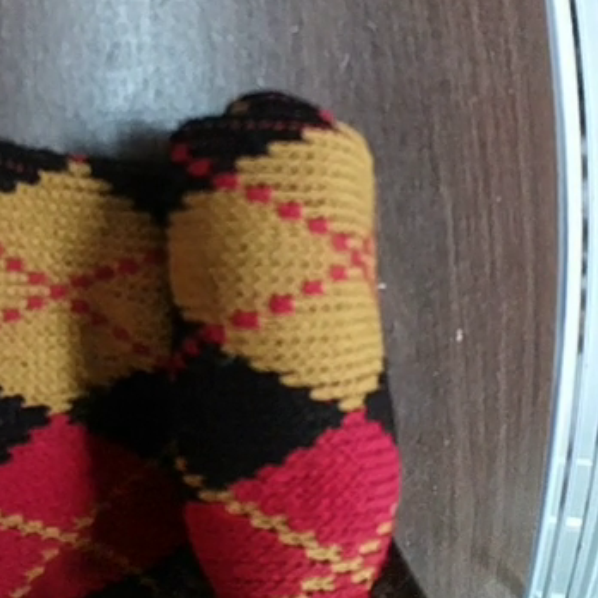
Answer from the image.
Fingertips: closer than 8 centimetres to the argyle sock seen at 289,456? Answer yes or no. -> yes
